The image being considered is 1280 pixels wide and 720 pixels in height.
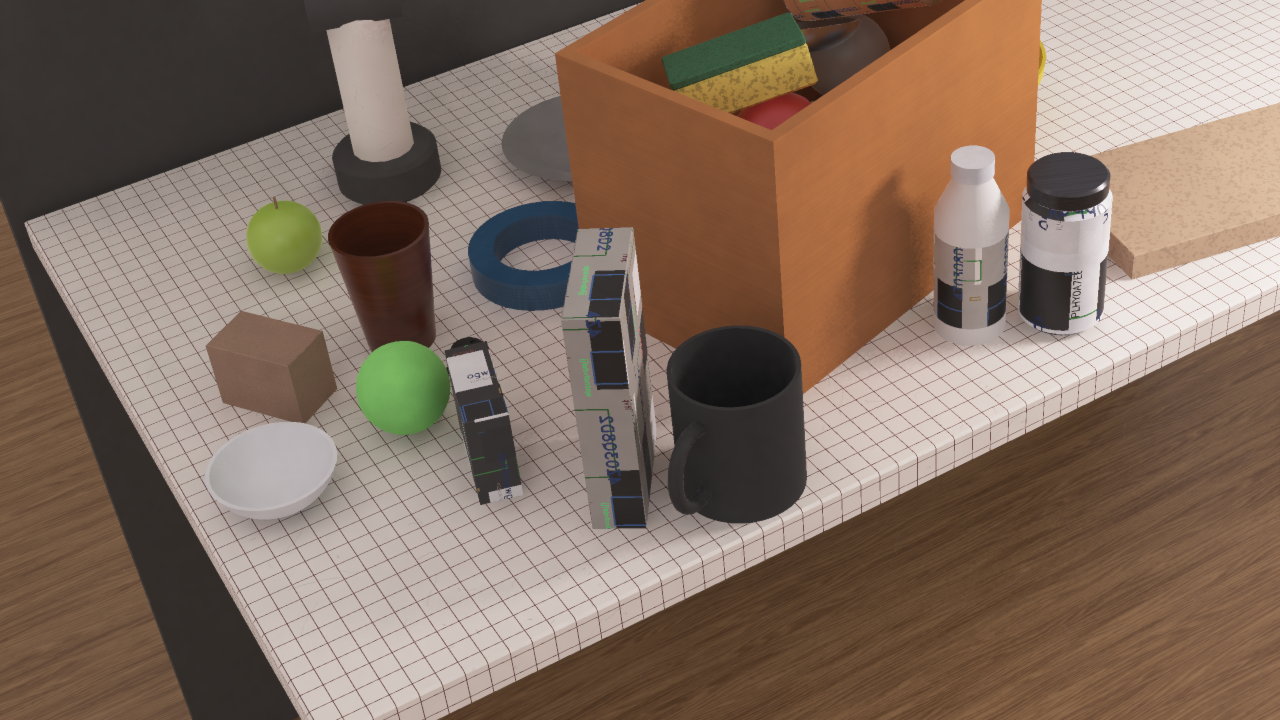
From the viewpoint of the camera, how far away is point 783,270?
1.242m

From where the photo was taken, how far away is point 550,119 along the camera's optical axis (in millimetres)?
1631

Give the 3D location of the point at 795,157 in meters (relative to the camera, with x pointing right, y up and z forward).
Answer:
(0.101, 0.131, 1.202)

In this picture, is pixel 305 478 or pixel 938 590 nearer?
pixel 305 478

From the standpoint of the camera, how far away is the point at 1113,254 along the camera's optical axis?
1.407m

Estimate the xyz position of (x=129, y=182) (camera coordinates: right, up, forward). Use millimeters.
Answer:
(-452, 157, 1641)

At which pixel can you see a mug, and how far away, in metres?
(736, 442), 1.180 metres

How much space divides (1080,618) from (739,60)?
104.2cm

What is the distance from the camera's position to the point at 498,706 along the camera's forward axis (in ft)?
6.798

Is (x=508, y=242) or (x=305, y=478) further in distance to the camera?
(x=508, y=242)

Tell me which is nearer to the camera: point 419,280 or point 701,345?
point 701,345

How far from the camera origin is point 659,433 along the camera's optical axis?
1303mm

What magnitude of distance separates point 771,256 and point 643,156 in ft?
0.392

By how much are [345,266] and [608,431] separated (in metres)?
0.278

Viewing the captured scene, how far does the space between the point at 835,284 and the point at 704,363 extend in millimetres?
122

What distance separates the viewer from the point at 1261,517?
2191 mm

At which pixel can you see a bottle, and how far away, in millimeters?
[970,251], 1295 millimeters

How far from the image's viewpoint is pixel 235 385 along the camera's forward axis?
1.355 metres

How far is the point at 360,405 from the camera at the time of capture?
130.6cm
